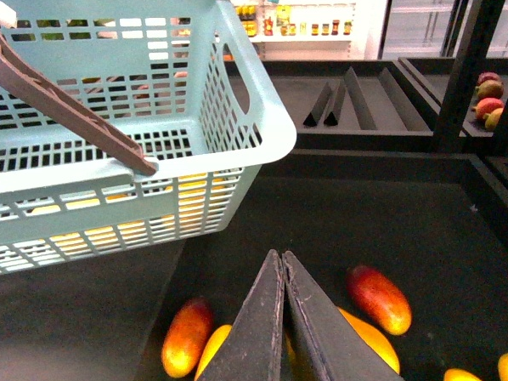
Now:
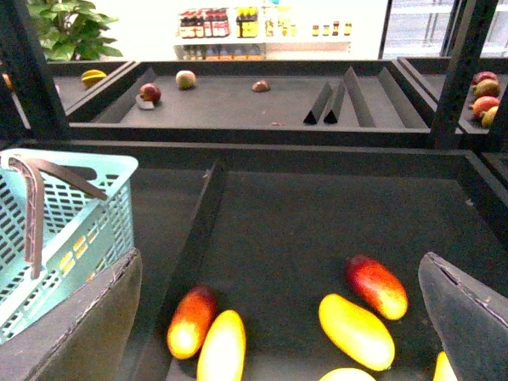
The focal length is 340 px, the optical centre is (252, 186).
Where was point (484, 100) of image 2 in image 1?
[487, 102]
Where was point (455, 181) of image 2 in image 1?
[459, 186]
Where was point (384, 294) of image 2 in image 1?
[387, 308]
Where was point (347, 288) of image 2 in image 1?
[348, 301]
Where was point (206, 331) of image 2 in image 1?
[203, 347]
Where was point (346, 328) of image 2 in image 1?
hidden
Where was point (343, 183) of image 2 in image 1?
[344, 187]
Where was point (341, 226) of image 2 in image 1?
[342, 233]
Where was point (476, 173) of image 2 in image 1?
[481, 178]
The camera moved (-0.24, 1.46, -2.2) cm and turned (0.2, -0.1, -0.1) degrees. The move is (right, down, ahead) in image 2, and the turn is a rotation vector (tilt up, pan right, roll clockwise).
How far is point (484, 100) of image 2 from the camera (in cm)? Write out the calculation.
Match in image 1: (487, 102)
Lens distortion: small
With the camera's turn undone = (487, 102) rotated by (-0.2, 0.1, 0.1) degrees = (488, 104)
Shift in x = 488 - 484 = 4 px, too small to triangulate
Estimated depth ~ 109.2 cm
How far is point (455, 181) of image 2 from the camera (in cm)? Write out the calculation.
Match in image 1: (459, 186)
Lens distortion: small
With the camera's turn undone = (459, 186) rotated by (-0.2, 0.1, 0.1) degrees = (460, 188)
Shift in y = 188 - 181 = 7 px, too small to triangulate
Estimated depth ~ 84.0 cm
